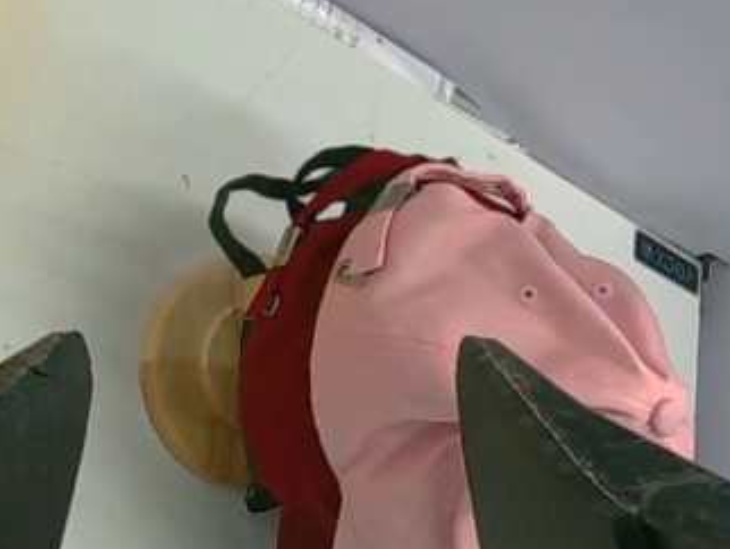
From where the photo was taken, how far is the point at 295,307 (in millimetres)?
400

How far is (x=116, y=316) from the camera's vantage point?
54.7 cm

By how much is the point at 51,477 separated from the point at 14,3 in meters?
0.491

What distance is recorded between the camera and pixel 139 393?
55.0 cm

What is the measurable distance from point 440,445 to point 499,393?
0.795ft

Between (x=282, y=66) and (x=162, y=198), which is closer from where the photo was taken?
(x=162, y=198)

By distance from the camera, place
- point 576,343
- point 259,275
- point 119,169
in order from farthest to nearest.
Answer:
point 119,169, point 259,275, point 576,343

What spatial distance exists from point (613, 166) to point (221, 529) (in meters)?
0.520

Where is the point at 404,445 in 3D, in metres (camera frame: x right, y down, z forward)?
(0.015, 0.069, 0.361)

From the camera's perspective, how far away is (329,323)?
0.370m

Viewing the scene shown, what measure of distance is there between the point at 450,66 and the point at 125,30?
30.0cm

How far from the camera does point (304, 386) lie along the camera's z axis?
401mm

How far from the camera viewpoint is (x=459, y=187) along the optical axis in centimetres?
39.3

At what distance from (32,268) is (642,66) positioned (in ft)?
1.622

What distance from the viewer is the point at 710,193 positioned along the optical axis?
0.882 m

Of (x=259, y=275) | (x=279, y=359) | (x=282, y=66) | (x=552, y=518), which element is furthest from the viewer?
(x=282, y=66)

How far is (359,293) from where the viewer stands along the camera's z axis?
36.3 cm

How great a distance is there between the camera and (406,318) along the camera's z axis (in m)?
0.355

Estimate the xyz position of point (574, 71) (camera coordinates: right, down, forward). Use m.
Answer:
(0.173, -0.168, 0.747)

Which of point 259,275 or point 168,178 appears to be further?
point 168,178

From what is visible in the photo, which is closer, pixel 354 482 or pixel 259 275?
pixel 354 482

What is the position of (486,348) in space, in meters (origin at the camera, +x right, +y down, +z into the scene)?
(0.018, 0.011, 0.138)

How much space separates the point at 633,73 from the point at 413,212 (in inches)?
16.85
